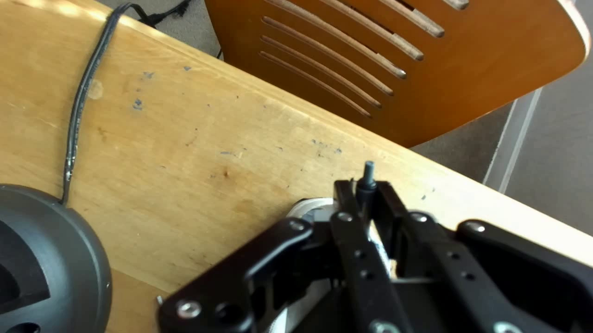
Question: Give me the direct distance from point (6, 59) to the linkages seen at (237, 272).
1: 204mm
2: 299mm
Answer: 2

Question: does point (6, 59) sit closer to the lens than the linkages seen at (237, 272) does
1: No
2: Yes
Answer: 1

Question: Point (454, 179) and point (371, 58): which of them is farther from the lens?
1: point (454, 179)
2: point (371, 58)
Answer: 2

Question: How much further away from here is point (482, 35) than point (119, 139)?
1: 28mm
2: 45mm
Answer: 2

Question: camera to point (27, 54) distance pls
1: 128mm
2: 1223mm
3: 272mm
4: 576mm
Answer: 3

